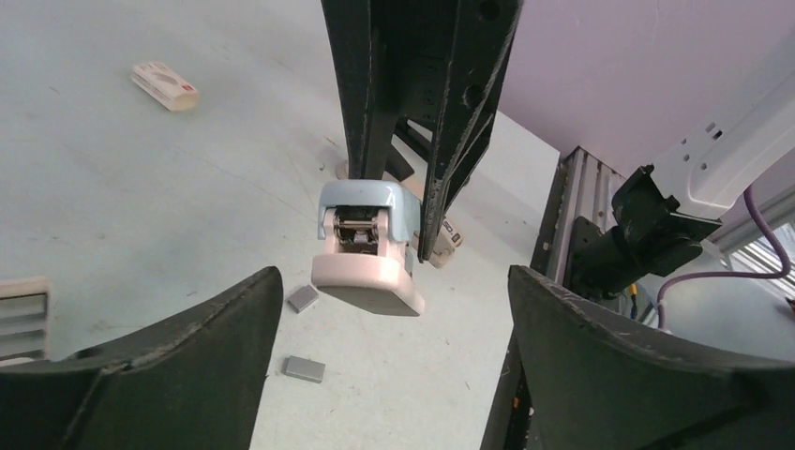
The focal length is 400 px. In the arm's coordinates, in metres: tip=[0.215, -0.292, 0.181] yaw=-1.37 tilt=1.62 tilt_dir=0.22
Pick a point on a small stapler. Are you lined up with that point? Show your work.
Small stapler: pixel (366, 247)
Spot straight below the gripper: (395, 274)
Error right in the image ≈ -0.017 m
Error up in the image ≈ -0.003 m
Image right, in the arm's axes = (cos(yaw), sin(yaw)) = (cos(-1.37), sin(-1.37)) = (0.199, -0.980)
Image up, in the arm's axes = (-sin(yaw), cos(yaw)) = (0.980, 0.199)
Move = error right · image right + error up · image up = -0.017 · (0.199, -0.980) + (-0.003) · (0.980, 0.199) = (-0.006, 0.016) m
Goal = tip + move = (0.215, -0.292) + (-0.006, 0.016) = (0.209, -0.276) m
Distance to move = √((-0.006)² + 0.016²) = 0.017 m
Lined up (within 0.02 m)? 0.017 < 0.02, so yes
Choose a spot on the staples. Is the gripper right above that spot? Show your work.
Staples: pixel (303, 298)
Spot straight below the gripper: (395, 274)
Error right in the image ≈ -0.011 m
Error up in the image ≈ 0.086 m, ignoring height (the point only appears below the landing spot because of the viewpoint)
Image right, in the arm's axes = (cos(yaw), sin(yaw)) = (cos(-1.37), sin(-1.37)) = (0.199, -0.980)
Image up, in the arm's axes = (-sin(yaw), cos(yaw)) = (0.980, 0.199)
Move = error right · image right + error up · image up = -0.011 · (0.199, -0.980) + 0.086 · (0.980, 0.199) = (0.082, 0.028) m
Goal = tip + move = (0.215, -0.292) + (0.082, 0.028) = (0.297, -0.264) m
Distance to move = √(0.082² + 0.028²) = 0.087 m
Lined up (within 0.02 m)? 0.087 ≥ 0.02, so no
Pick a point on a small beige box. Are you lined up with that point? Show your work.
Small beige box: pixel (164, 84)
Spot straight below the gripper: (395, 274)
Error right in the image ≈ -0.179 m
Error up in the image ≈ 0.268 m
Image right, in the arm's axes = (cos(yaw), sin(yaw)) = (cos(-1.37), sin(-1.37)) = (0.199, -0.980)
Image up, in the arm's axes = (-sin(yaw), cos(yaw)) = (0.980, 0.199)
Move = error right · image right + error up · image up = -0.179 · (0.199, -0.980) + 0.268 · (0.980, 0.199) = (0.227, 0.229) m
Goal = tip + move = (0.215, -0.292) + (0.227, 0.229) = (0.442, -0.063) m
Distance to move = √(0.227² + 0.229²) = 0.322 m
Lined up (within 0.02 m)? 0.322 ≥ 0.02, so no
